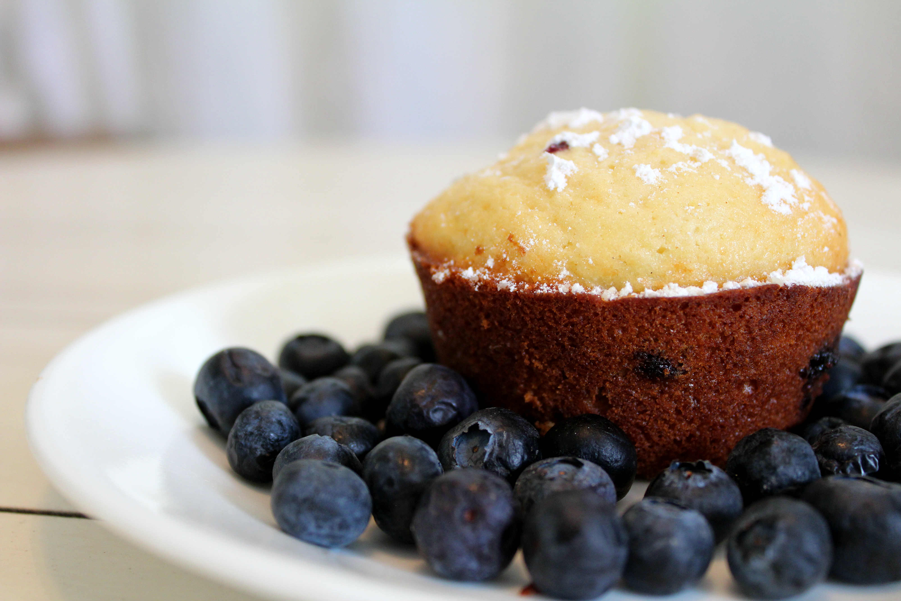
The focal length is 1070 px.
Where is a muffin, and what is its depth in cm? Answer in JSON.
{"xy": [638, 281], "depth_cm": 16.4}
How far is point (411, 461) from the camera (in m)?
0.148
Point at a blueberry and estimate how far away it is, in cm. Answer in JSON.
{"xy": [467, 524], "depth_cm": 13.4}
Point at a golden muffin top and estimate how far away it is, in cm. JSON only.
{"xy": [637, 209], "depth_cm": 16.6}
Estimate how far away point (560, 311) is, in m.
0.166
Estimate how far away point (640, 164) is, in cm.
17.1
